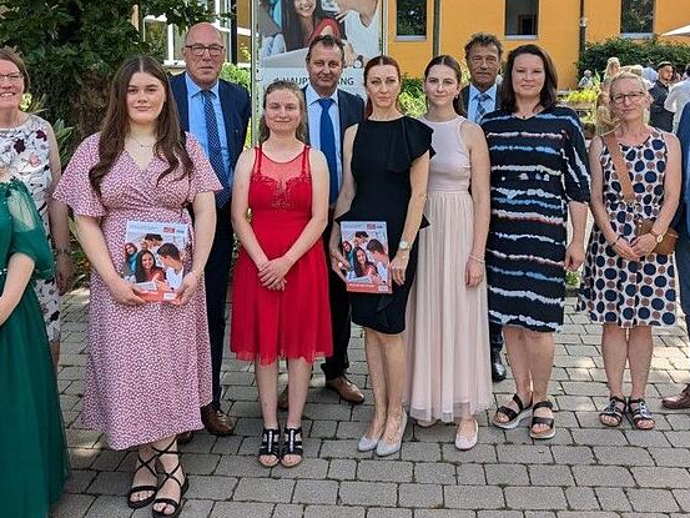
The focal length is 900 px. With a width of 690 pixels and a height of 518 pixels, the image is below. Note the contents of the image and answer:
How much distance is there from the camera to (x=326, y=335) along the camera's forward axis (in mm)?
4463

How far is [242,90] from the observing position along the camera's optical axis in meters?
4.90

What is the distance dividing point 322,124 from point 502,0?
115ft

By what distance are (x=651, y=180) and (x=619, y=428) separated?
4.38 ft

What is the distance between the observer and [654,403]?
5278 millimetres

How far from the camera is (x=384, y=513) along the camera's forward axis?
3859 millimetres

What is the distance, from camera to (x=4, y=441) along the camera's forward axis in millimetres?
3400

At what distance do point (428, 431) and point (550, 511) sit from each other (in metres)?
1.04

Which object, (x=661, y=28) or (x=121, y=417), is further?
(x=661, y=28)

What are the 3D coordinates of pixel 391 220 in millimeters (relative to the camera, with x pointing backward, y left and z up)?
(-4318, -220, 185)

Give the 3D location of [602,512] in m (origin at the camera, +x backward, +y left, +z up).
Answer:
(-3.87, -1.09, -1.08)

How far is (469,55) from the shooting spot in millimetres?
5876

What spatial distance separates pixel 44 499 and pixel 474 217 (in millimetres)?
2363

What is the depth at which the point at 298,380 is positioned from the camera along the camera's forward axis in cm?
448

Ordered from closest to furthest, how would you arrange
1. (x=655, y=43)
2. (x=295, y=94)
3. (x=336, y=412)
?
(x=295, y=94)
(x=336, y=412)
(x=655, y=43)

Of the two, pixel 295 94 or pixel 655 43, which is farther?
pixel 655 43

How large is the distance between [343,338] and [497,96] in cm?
182

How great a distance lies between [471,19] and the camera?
37.9 meters

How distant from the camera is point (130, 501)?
3907 millimetres

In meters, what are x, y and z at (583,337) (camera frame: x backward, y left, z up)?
(-6.76, -1.77, -0.58)

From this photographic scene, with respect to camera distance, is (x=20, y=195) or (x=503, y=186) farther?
(x=503, y=186)

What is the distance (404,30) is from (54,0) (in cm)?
3346

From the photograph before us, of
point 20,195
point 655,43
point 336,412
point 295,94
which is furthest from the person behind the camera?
point 655,43
